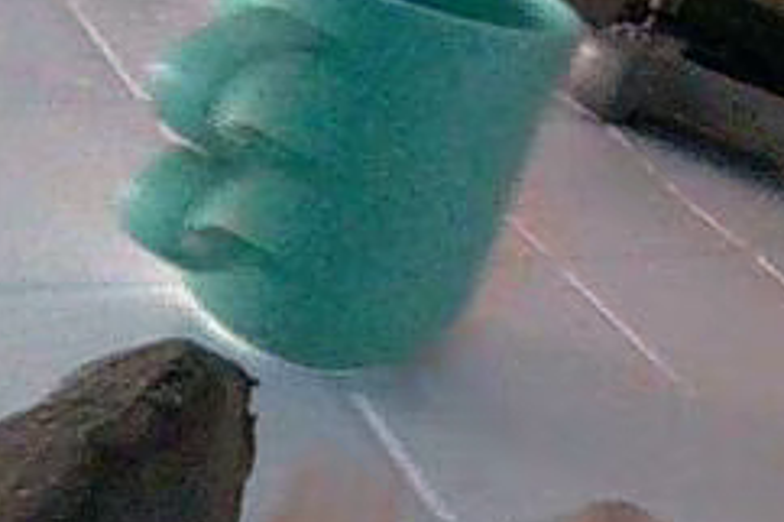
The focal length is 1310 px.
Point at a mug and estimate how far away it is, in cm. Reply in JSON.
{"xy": [361, 92], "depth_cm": 26.9}
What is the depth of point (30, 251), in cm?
31.6
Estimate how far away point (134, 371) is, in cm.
9.0
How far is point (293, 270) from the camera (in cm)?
29.1
